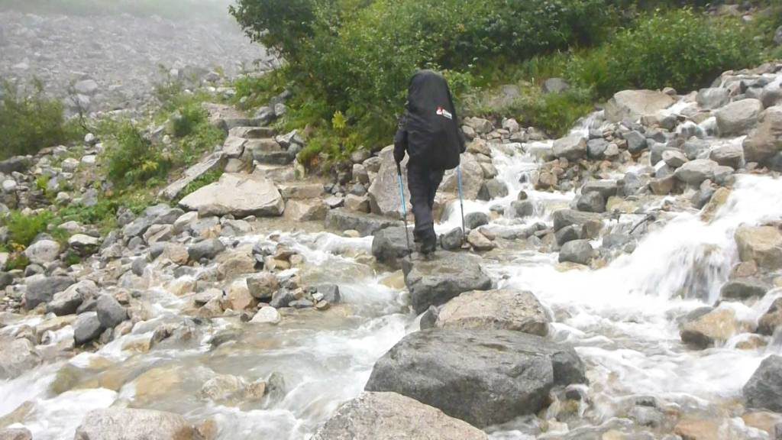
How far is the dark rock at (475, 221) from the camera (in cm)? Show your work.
Edges: (465, 223), (489, 217)
Physical span ~ 40.4 cm
Apparent span = sqrt((489 - 465)**2 + (223 - 217)**2) = 25 px
Focal length ~ 600 px
Depth = focal length * physical span / apparent span = 600 * 40.4 / 25 = 969.6 cm
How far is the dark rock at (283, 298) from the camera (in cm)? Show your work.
Edges: (286, 288), (276, 308)
Physical span ~ 27.1 cm
Apparent span = sqrt((286 - 276)**2 + (308 - 288)**2) = 22 px
Depth = focal length * physical span / apparent span = 600 * 27.1 / 22 = 739.1 cm
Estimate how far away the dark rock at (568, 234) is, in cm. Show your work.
Edges: (556, 239), (582, 228)
Physical span ~ 39.5 cm
Apparent span = sqrt((582 - 556)**2 + (239 - 228)**2) = 28 px
Depth = focal length * physical span / apparent span = 600 * 39.5 / 28 = 846.4 cm
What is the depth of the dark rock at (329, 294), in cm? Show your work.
Edges: (316, 291), (339, 291)
Physical span ~ 28.7 cm
Apparent span = 339 - 316 = 23 px
Depth = focal length * physical span / apparent span = 600 * 28.7 / 23 = 748.7 cm
